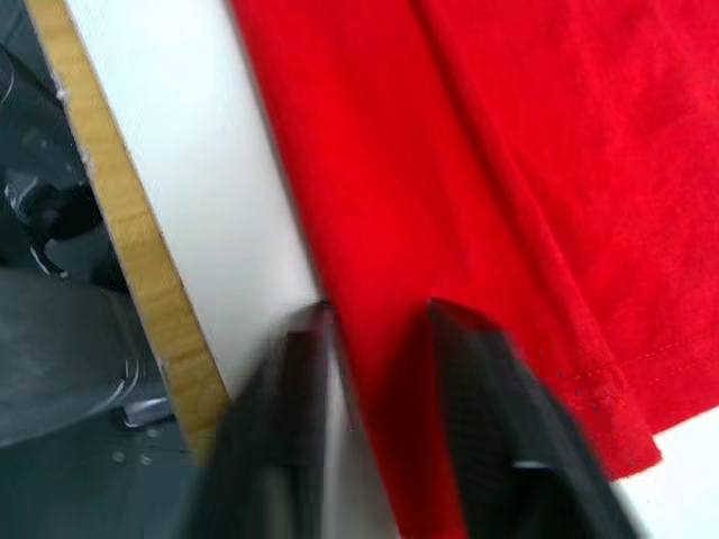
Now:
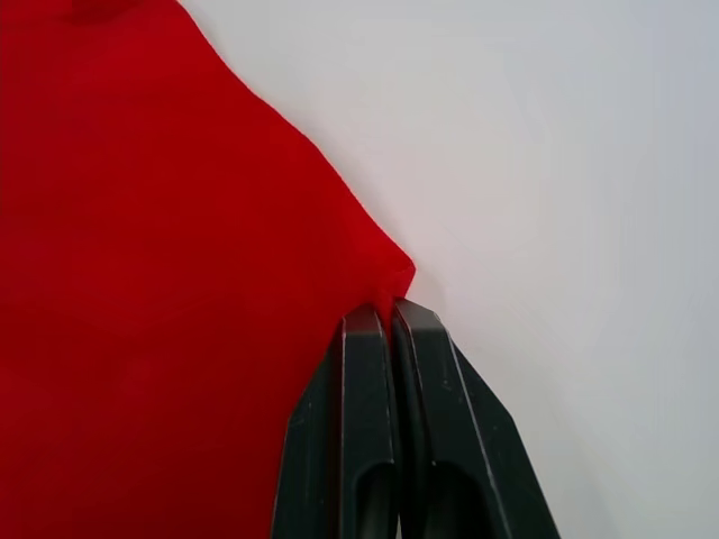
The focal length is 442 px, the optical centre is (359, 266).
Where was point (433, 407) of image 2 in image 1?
on the gripper
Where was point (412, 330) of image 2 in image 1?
on the gripper
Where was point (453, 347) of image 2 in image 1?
on the gripper
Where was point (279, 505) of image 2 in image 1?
on the gripper
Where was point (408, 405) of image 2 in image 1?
on the gripper
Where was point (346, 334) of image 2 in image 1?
on the gripper
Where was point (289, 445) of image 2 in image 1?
on the gripper
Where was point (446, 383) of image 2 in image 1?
on the gripper
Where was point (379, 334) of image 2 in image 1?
on the gripper
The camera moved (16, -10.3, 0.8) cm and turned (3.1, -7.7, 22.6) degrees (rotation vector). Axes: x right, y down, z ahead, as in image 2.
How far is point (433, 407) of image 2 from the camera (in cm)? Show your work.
Same point in image 1: it moves with the camera, so can't triangulate
Estimated depth ≈ 6.1 cm
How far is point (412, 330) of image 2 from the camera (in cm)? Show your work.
Same point in image 1: it moves with the camera, so can't triangulate
Estimated depth ≈ 7.3 cm
